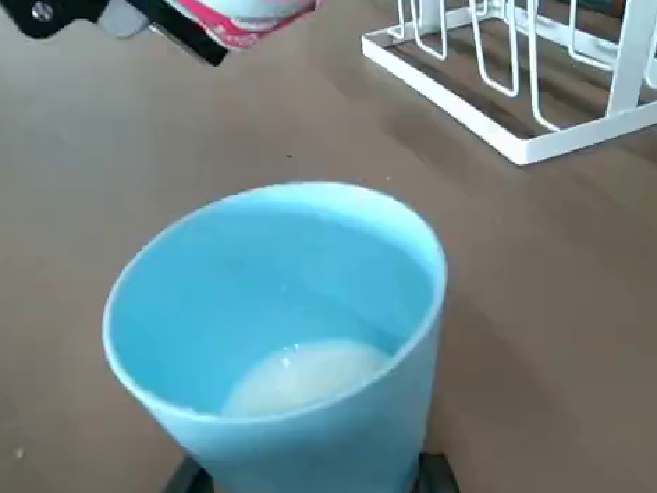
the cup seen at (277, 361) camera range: 17.2 cm
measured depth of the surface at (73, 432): 20.1 cm
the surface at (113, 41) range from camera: 62.2 cm
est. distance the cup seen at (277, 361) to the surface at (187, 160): 22.3 cm
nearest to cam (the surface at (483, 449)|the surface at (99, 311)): the surface at (483, 449)
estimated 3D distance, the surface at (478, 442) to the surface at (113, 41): 61.0 cm
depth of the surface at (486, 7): 48.2 cm
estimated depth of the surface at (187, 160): 36.1 cm
